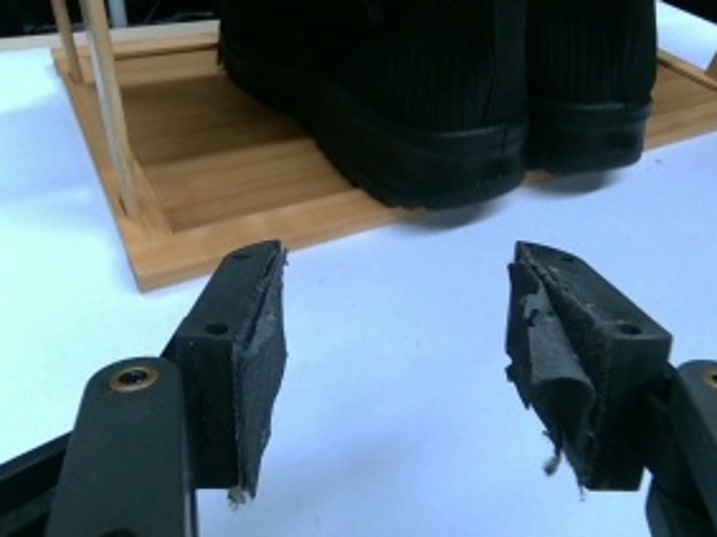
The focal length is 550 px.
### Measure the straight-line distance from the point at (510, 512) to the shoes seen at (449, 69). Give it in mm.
165 mm

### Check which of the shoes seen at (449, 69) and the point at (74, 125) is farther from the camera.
the point at (74, 125)

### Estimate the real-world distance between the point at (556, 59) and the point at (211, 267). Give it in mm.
193 mm

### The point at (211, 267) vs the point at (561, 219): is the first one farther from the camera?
nope

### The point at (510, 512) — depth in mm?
172 mm

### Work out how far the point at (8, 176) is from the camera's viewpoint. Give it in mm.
262 mm

